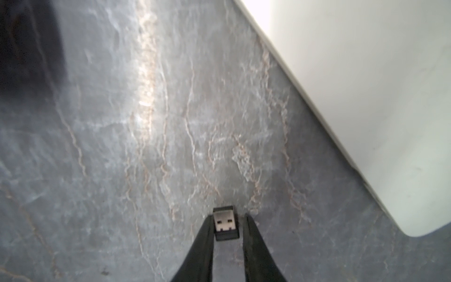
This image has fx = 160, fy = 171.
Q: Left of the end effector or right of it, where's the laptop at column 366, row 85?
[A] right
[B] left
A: A
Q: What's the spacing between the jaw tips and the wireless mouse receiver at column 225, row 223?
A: 7 mm
